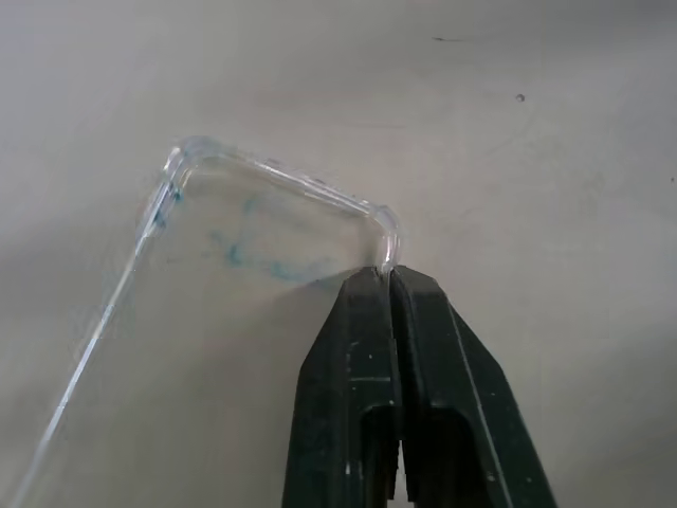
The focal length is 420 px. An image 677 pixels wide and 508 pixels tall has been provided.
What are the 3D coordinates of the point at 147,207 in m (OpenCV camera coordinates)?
(-0.047, -0.012, 0.102)

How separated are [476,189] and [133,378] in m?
0.095

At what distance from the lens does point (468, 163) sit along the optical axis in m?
0.110

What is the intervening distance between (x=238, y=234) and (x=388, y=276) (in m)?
0.038

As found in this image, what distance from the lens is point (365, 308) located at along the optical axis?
0.076 m

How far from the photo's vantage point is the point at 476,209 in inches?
4.23

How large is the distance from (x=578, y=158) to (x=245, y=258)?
9.1cm

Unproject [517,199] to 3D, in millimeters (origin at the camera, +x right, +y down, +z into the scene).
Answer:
(47, -15, 108)

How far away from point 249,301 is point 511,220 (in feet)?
0.227

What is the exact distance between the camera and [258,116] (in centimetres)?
10.9

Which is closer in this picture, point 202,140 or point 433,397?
point 433,397

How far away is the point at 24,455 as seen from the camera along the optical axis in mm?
88

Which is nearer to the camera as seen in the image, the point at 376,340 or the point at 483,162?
the point at 376,340

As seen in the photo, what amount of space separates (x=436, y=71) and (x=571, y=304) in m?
0.071

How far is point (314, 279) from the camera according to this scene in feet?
0.335

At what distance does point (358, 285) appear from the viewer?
88mm

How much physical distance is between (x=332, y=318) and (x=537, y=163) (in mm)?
74

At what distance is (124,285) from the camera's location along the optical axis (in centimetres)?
9.8

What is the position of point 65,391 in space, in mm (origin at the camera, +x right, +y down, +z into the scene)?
(-61, 30, 92)

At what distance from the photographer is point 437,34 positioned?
0.382ft
